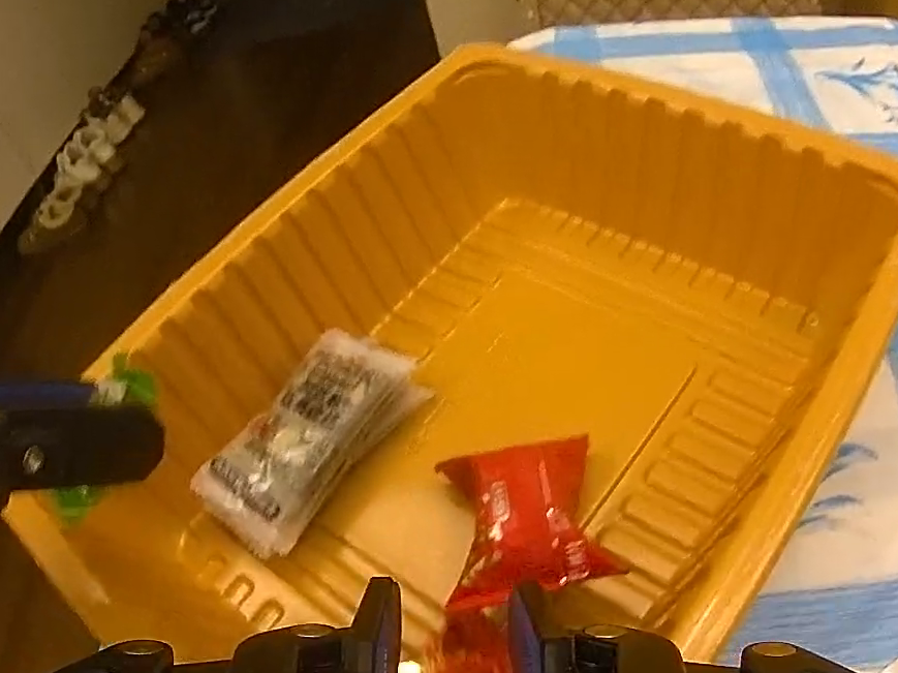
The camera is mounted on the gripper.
Suppose a sheet of paper hides the photo's right half. Would most of the silver packet at column 311, row 442 be hidden?
1. yes 2. no
Answer: 2. no
If the photo were cut along a vertical line running between the red packet at column 522, row 515 and the silver packet at column 311, row 442, which piece would hold the red packet at column 522, row 515, the right or left one?
1. right 2. left
Answer: 1. right
